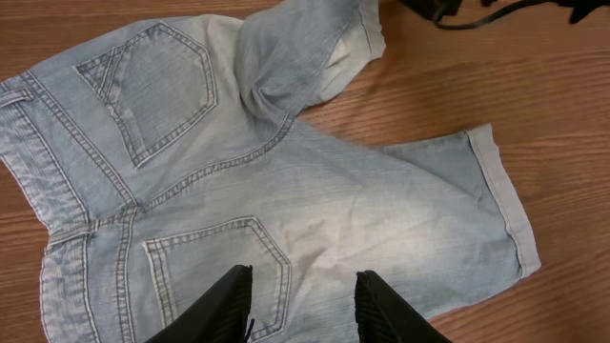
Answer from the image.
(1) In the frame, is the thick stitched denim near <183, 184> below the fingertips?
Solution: no
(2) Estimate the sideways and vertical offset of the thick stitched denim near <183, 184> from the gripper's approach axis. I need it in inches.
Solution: left: 5.3 in and down: 3.5 in
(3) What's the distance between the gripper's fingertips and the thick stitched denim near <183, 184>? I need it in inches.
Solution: ~10.9 in
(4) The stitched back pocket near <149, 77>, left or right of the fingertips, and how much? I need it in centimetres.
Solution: left: 17.9 cm
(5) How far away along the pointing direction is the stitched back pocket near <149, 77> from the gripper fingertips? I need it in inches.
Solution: ~11.4 in
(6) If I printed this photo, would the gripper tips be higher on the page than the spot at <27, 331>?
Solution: yes
